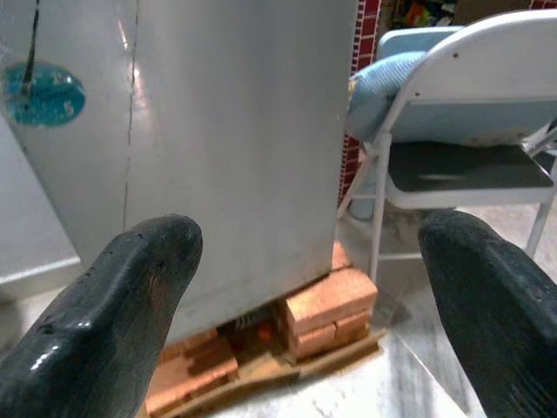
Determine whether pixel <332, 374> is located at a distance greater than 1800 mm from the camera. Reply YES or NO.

NO

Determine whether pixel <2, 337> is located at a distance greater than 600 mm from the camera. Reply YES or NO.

YES

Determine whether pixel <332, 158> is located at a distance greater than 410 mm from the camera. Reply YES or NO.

YES

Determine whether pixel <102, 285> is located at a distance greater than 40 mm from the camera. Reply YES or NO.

YES

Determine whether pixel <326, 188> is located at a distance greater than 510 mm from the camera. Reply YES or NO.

YES

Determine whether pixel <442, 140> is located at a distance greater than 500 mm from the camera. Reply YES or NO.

YES

